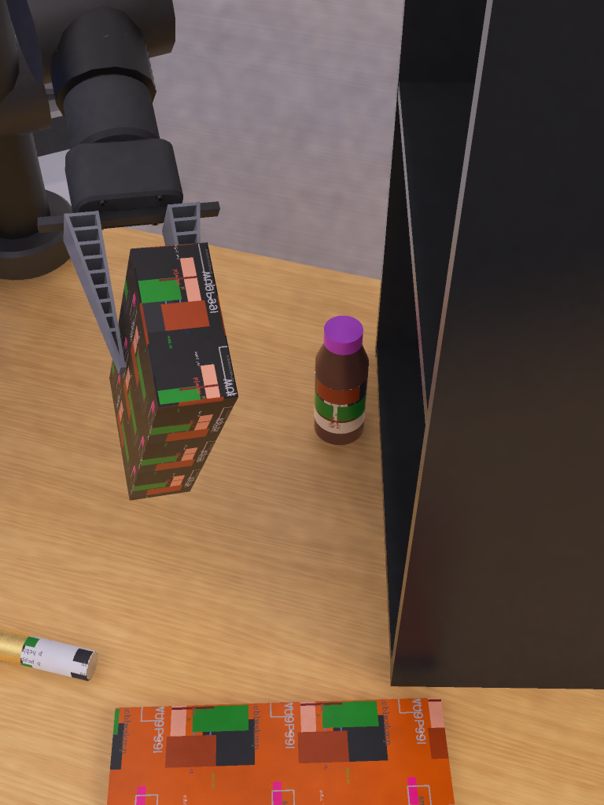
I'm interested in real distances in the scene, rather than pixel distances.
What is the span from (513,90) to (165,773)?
19.16 inches

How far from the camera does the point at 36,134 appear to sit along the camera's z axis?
2.489m

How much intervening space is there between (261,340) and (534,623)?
1.294 feet

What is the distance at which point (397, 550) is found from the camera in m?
0.789

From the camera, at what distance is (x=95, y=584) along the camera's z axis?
2.565ft

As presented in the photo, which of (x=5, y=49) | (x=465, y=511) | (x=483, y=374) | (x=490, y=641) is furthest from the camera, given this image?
(x=5, y=49)

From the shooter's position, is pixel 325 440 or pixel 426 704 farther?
pixel 325 440

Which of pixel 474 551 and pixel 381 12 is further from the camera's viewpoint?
pixel 381 12

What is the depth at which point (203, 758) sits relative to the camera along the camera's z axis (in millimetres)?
679

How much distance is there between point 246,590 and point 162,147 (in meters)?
0.332

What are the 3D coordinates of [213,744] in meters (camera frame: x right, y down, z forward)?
(-0.058, 0.223, 0.685)

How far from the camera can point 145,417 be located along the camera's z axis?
54.4 centimetres

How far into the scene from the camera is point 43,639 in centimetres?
73.2

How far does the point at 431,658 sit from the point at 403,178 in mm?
352

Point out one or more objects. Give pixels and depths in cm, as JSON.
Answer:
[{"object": "box", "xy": [171, 369], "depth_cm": 50.3}]

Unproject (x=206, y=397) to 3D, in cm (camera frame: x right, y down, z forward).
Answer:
(-4.6, -0.2, 50.3)

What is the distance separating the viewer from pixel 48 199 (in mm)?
1028

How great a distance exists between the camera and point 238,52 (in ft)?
4.078
